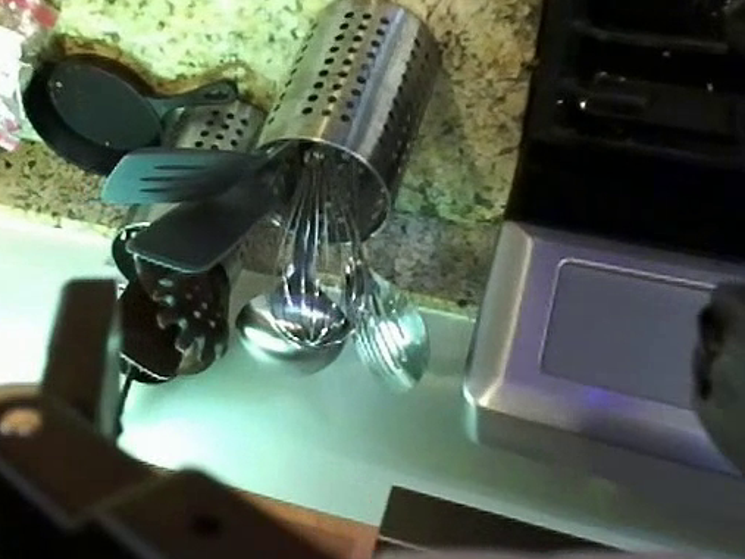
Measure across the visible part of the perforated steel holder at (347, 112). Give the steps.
Real span ~ 11.0 cm
Edge pixels: (293, 73), (413, 135)
Span in pixels = sqrt((413 - 293)**2 + (135 - 73)**2) = 135 px
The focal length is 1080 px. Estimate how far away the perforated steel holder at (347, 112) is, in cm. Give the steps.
Depth = focal length * real span / span in pixels = 1080 * 11.0 / 135 = 88.0 cm
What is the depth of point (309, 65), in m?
0.882
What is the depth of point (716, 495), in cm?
77.4
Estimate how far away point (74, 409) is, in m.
0.122
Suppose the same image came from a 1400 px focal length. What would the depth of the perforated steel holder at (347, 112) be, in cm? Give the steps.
Depth = focal length * real span / span in pixels = 1400 * 11.0 / 135 = 114.1 cm
